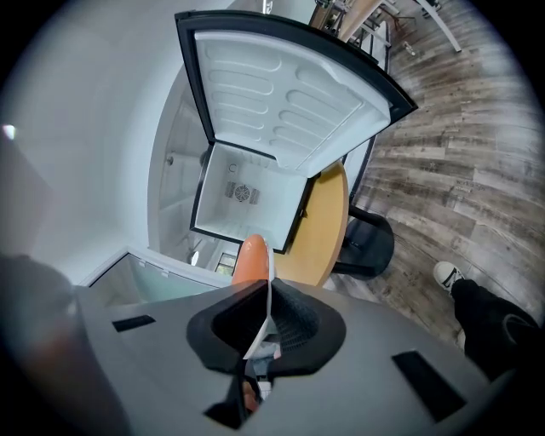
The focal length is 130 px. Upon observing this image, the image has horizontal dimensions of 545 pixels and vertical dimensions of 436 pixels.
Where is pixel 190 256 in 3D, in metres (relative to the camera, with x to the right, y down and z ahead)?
(-2.431, 1.190, 3.366)

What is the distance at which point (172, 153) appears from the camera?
223.5cm

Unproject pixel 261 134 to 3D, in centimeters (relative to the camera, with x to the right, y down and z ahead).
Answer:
(-3.3, -25.1, 35.0)

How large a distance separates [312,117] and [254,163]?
43.0cm

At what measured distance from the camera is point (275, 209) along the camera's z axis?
2.437 feet

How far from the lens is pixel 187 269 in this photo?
1.21 meters

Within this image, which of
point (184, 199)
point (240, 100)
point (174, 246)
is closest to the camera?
point (240, 100)

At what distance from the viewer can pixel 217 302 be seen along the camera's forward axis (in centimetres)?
6.3

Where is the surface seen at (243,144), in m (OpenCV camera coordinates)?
(-0.094, -0.245, 0.394)

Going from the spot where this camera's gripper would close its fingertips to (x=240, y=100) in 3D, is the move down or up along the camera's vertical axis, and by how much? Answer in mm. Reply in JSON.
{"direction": "up", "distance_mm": 327}

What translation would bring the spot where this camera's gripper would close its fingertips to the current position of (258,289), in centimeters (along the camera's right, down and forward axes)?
(-0.3, 0.3, -1.6)

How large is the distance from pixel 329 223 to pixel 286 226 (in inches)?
9.30

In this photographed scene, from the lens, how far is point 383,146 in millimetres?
885

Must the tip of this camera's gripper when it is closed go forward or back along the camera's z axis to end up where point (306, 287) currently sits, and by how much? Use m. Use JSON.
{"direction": "back", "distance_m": 0.019}

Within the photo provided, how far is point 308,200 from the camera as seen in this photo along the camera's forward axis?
556mm

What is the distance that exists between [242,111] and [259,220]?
1.824 ft

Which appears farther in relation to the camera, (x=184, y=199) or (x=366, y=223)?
(x=184, y=199)

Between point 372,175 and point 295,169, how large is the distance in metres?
1.04

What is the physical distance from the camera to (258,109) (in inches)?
10.13

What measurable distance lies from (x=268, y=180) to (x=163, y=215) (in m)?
2.93

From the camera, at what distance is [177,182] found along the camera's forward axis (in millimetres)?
2755

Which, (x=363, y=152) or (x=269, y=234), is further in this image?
(x=363, y=152)

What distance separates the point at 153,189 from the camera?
1.26 meters

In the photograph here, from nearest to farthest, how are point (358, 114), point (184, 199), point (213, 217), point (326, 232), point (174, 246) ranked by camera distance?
point (358, 114) → point (326, 232) → point (213, 217) → point (174, 246) → point (184, 199)

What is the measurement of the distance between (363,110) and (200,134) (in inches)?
151.90

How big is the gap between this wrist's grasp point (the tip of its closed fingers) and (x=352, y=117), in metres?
0.33
